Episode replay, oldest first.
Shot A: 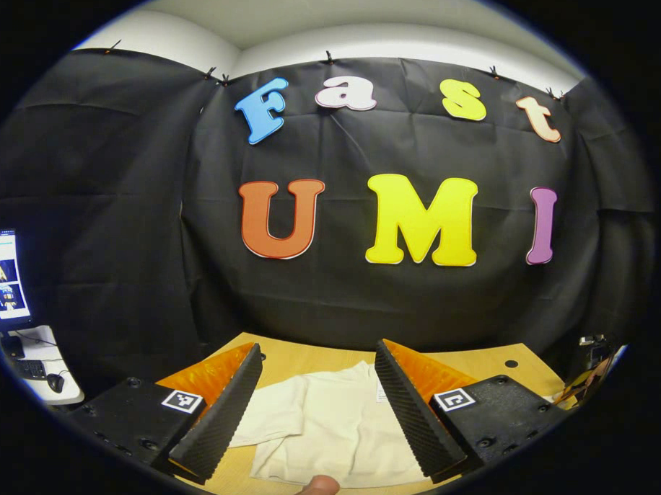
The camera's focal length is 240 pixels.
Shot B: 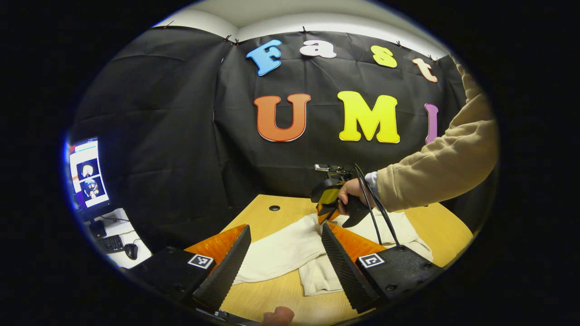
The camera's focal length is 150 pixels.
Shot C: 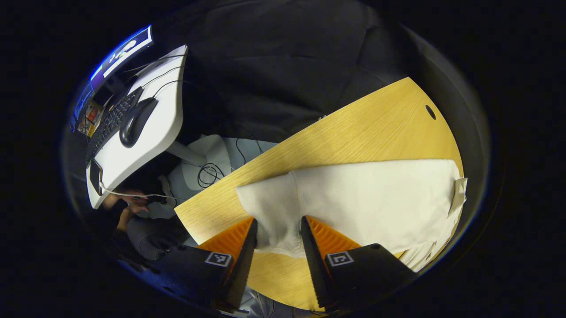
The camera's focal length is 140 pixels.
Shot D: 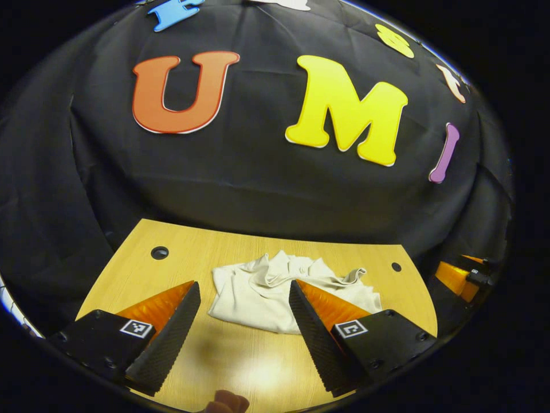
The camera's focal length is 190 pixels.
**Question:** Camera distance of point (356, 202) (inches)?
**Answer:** 17.4

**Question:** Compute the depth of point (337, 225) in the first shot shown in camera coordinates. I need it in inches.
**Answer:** 25.7

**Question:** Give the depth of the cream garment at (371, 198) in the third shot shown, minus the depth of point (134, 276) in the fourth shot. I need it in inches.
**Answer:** -5.2

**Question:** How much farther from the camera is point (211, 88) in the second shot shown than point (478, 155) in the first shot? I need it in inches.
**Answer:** 3.8

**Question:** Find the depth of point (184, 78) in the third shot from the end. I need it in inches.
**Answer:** 19.1

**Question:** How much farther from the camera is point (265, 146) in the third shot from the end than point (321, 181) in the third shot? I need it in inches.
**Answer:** 23.1

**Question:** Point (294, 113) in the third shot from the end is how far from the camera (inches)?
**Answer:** 26.4

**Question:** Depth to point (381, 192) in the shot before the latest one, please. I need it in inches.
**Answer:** 6.0

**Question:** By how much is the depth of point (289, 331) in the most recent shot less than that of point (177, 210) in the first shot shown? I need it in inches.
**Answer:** 18.9

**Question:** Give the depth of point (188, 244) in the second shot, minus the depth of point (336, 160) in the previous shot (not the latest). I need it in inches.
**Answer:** 19.0

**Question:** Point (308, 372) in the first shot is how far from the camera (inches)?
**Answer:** 21.1

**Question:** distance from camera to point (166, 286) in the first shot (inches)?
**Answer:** 27.4

